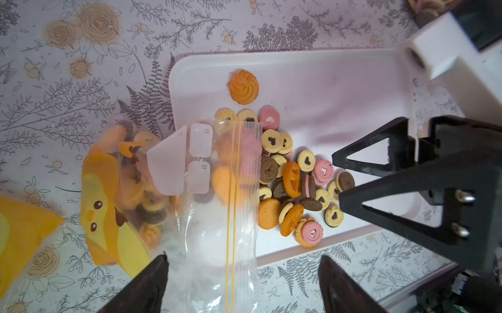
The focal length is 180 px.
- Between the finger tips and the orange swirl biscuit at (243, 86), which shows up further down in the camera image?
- The finger tips
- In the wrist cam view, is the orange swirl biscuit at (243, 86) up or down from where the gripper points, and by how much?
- Up: 6.7 centimeters
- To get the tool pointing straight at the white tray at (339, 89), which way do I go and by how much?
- Right: 14.6 centimeters and up: 6.0 centimeters
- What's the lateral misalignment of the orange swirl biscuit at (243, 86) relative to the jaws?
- Left: 0.2 centimeters
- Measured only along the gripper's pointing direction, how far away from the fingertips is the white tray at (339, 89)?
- Approximately 22.7 centimeters
